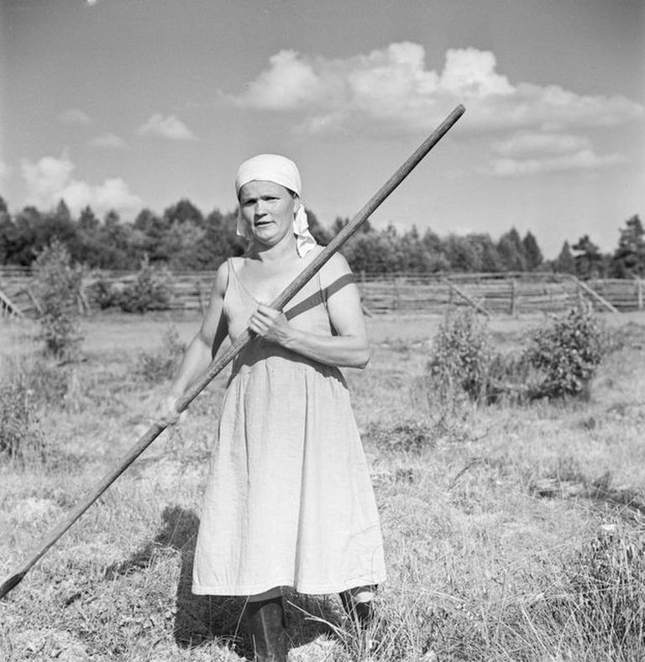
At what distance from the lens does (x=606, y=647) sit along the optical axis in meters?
2.29

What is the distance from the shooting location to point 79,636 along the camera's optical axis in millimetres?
2824

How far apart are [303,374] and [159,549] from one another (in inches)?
57.2

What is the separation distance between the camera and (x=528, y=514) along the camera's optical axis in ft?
13.0

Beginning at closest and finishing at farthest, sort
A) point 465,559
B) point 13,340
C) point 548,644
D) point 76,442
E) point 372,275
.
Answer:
1. point 548,644
2. point 465,559
3. point 76,442
4. point 13,340
5. point 372,275

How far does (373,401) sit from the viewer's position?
7070mm

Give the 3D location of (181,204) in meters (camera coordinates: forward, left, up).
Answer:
(62.22, 10.99, 9.88)

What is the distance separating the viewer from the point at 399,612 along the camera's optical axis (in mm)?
2594

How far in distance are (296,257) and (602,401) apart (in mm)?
5408

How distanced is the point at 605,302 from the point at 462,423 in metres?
17.2

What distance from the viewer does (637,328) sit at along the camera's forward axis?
15242mm

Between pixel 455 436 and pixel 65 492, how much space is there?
262 cm

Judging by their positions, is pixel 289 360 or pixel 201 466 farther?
pixel 201 466

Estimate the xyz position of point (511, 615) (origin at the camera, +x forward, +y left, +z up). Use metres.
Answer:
(2.50, -0.59, -0.89)

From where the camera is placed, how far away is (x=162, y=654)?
9.04ft

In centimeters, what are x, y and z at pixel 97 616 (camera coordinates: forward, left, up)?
(288, 82, -103)

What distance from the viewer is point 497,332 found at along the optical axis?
612 inches

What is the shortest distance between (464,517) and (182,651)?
5.19 ft

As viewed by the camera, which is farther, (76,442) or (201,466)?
(76,442)

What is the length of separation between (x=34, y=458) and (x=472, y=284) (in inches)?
799

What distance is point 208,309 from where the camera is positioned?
2656 mm

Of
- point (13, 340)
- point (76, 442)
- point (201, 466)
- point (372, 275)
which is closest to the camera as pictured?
point (201, 466)
